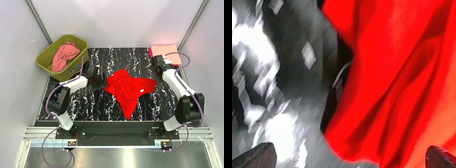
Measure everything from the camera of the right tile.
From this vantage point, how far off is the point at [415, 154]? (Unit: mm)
167 millimeters.
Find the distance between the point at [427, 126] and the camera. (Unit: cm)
16.4 centimeters.
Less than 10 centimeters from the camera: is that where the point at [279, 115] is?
No.
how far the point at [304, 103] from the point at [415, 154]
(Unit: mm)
63 millimeters.
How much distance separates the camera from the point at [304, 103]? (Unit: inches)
6.7 inches.
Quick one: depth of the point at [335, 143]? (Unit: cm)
17.8 centimeters.
